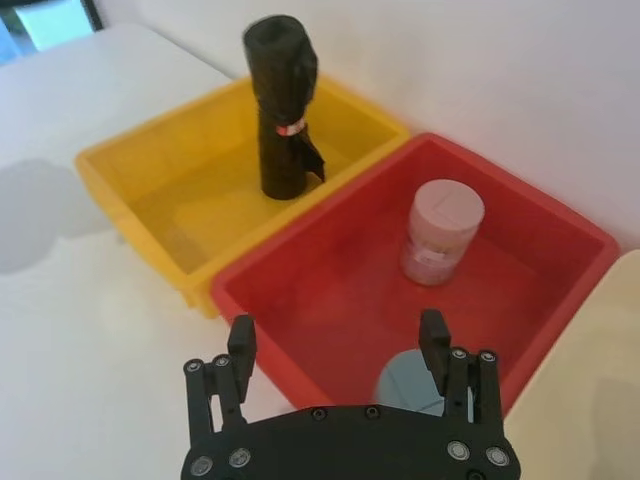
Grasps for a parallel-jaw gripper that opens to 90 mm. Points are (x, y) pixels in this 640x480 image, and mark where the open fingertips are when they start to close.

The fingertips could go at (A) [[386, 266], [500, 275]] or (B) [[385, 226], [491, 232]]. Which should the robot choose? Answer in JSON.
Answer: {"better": "B", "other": "slips"}

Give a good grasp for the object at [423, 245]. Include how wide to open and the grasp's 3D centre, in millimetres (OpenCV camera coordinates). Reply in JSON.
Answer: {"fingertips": [[396, 213], [484, 246]], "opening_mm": 71, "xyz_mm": [91, -8, 306]}

